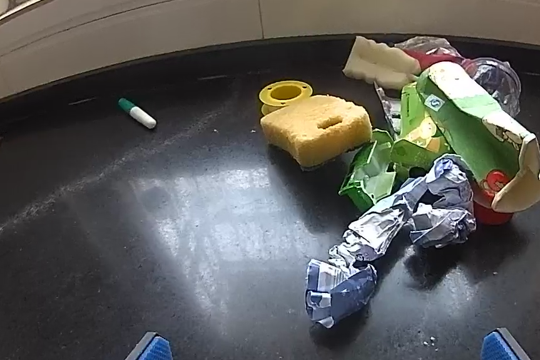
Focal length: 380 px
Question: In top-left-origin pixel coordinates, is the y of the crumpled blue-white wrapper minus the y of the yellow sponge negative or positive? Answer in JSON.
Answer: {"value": "positive"}

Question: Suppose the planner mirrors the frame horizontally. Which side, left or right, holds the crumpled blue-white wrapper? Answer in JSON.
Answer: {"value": "left"}

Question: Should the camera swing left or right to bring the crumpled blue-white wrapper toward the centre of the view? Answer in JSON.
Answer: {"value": "right"}

